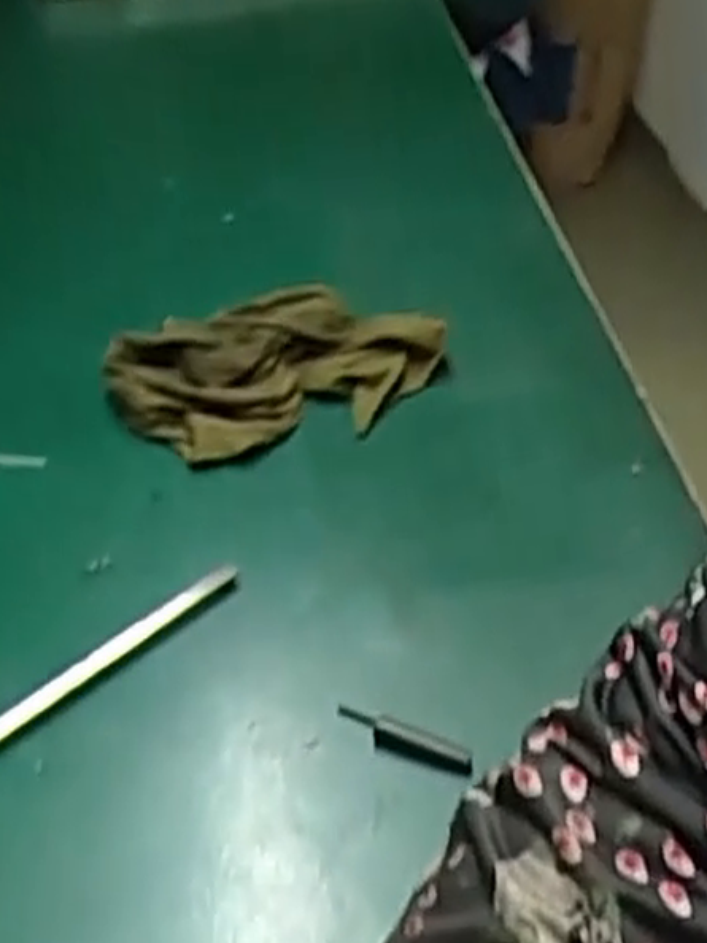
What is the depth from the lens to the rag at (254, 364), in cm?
67.4
